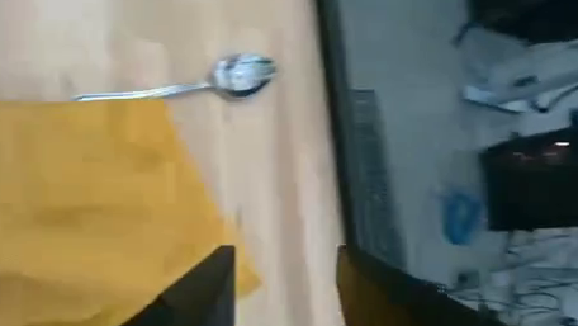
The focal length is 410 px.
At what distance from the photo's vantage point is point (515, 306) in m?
2.349

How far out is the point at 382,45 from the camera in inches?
79.37

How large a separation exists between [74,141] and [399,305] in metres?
0.261

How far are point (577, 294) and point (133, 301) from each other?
3275 mm

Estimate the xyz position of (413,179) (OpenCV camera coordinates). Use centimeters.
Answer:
(57.8, 8.2, 197.8)

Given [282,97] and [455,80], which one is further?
[455,80]

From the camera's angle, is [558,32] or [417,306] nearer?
[417,306]

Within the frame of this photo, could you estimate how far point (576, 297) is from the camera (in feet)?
9.145

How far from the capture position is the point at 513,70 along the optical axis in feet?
9.653

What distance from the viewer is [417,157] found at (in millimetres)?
2029

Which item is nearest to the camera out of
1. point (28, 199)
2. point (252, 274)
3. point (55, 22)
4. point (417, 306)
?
point (417, 306)

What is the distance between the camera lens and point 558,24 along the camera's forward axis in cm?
289.7

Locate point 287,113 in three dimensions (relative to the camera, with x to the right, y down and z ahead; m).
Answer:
(-0.003, -0.048, 0.406)

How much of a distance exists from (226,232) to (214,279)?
0.853 feet

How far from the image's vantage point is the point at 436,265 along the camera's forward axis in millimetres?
1960

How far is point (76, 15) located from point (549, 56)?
3698mm

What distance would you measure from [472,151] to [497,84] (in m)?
0.630

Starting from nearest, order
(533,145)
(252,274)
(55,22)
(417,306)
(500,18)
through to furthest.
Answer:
(417,306) < (55,22) < (252,274) < (533,145) < (500,18)

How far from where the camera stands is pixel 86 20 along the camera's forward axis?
29.3 centimetres

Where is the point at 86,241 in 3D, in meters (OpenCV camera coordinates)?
(-0.135, 0.052, 0.257)

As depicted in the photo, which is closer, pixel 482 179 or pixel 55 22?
pixel 55 22

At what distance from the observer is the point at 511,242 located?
8.005 ft

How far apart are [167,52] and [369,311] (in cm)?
29.9
